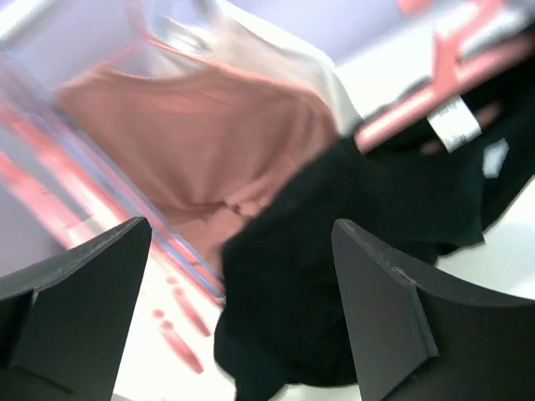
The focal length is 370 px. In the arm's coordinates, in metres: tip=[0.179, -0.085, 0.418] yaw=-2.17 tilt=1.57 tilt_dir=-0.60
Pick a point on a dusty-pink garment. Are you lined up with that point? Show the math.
Dusty-pink garment: pixel (209, 140)
Spot straight below the gripper: (348, 396)
Offset right in the image ≈ -0.132 m
Offset up in the image ≈ 0.306 m
Image right, in the arm's axes = (cos(yaw), sin(yaw)) = (cos(-2.17), sin(-2.17)) = (-0.564, -0.826)
Image up, in the arm's axes = (-sin(yaw), cos(yaw)) = (0.826, -0.564)
Move = offset right × image right + offset up × image up = -0.132 × (-0.564, -0.826) + 0.306 × (0.826, -0.564) = (0.327, -0.064) m
New position = tip + move = (0.179, -0.085) + (0.327, -0.064) = (0.506, -0.149) m
Length of the move = √(0.327² + (-0.064)²) = 0.333 m
Lined up (within 0.02 m)? 0.333 ≥ 0.02, so no
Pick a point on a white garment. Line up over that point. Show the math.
White garment: pixel (240, 40)
Spot straight below the gripper: (348, 396)
Offset right in the image ≈ -0.042 m
Offset up in the image ≈ 0.330 m
Image right, in the arm's axes = (cos(yaw), sin(yaw)) = (cos(-2.17), sin(-2.17)) = (-0.564, -0.826)
Image up, in the arm's axes = (-sin(yaw), cos(yaw)) = (0.826, -0.564)
Move = offset right × image right + offset up × image up = -0.042 × (-0.564, -0.826) + 0.330 × (0.826, -0.564) = (0.296, -0.151) m
New position = tip + move = (0.179, -0.085) + (0.296, -0.151) = (0.475, -0.236) m
Length of the move = √(0.296² + (-0.151)²) = 0.332 m
Already lined up (within 0.02 m)? 0.332 ≥ 0.02, so no
